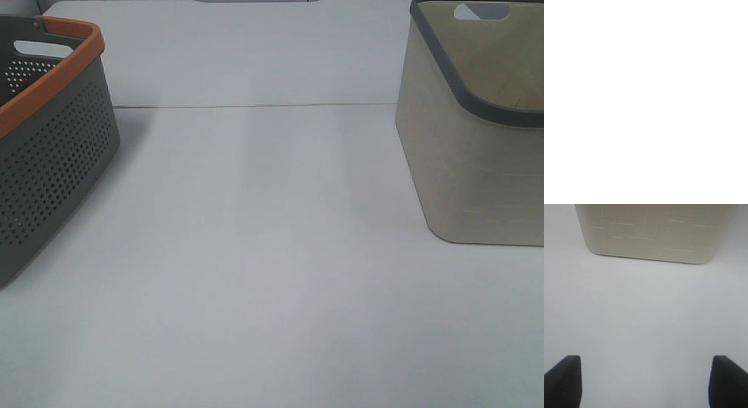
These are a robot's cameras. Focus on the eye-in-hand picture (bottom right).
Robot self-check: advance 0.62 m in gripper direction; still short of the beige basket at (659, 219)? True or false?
false
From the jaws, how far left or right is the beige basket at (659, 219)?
Should be 2.5 cm to the right.
